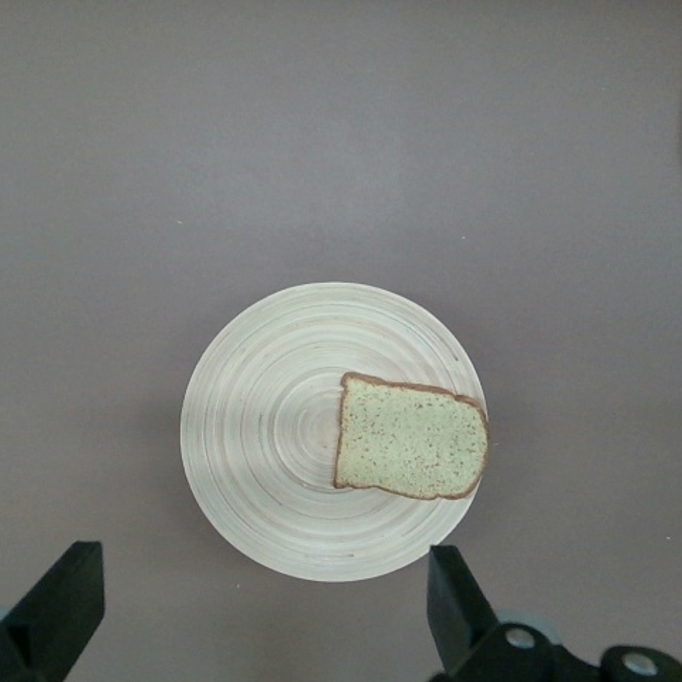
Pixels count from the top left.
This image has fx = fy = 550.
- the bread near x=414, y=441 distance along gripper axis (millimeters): 353
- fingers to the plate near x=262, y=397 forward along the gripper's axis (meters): 0.386
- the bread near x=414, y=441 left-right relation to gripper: right
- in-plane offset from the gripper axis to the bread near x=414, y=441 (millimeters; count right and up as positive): 115, -58
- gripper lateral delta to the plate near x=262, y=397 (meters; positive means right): -0.031
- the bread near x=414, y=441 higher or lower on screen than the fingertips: higher
